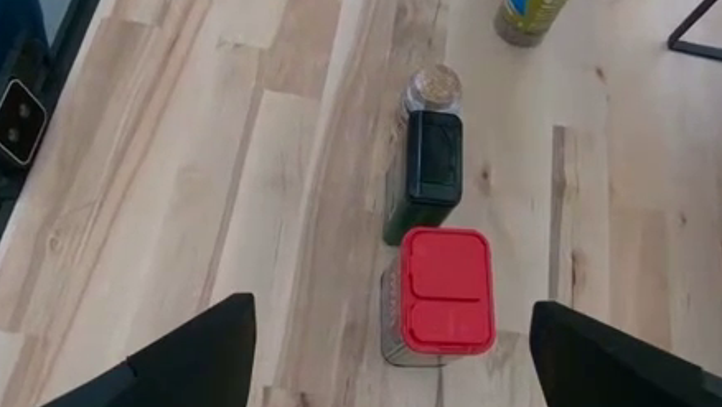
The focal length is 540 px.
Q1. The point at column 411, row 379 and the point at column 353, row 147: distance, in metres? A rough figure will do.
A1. 0.17 metres

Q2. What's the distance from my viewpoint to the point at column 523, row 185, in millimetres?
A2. 396 millimetres

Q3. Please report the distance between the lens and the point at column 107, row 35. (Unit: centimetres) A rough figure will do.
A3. 40 centimetres

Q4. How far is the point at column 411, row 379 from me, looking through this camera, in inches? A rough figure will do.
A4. 13 inches

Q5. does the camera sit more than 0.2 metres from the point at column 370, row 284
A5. yep

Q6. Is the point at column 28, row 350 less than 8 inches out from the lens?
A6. nope

